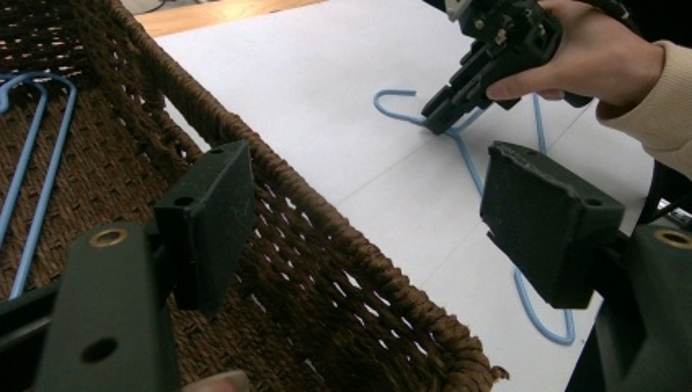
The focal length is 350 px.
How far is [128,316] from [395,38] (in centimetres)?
53.3

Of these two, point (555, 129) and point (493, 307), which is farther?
point (555, 129)

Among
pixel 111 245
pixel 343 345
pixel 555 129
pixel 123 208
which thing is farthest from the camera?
pixel 555 129

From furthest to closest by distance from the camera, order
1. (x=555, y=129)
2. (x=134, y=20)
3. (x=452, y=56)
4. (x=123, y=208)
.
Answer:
(x=452, y=56) → (x=555, y=129) → (x=123, y=208) → (x=134, y=20)

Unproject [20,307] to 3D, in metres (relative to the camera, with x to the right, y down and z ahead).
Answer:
(-0.058, 0.020, 0.062)

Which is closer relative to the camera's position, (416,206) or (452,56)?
(416,206)

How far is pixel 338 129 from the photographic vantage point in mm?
350

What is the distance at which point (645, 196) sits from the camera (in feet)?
1.237

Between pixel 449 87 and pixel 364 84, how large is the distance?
10.4 centimetres

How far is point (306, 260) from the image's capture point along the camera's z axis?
157mm

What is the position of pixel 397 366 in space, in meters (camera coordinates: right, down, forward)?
(0.020, 0.066, 0.135)

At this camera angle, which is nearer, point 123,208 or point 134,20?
point 134,20

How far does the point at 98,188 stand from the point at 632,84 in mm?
409

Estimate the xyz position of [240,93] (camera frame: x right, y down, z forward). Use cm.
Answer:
(-10.5, -10.3, 35.7)

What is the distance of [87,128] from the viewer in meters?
0.285

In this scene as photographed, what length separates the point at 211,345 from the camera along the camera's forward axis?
19.9 centimetres

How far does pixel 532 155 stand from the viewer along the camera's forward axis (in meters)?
0.099

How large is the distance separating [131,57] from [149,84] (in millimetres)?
24

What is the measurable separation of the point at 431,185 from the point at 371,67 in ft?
0.650

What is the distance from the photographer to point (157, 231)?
0.253ft

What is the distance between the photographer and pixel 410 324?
121 mm

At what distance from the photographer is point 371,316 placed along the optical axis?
136 mm

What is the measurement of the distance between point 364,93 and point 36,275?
0.326m
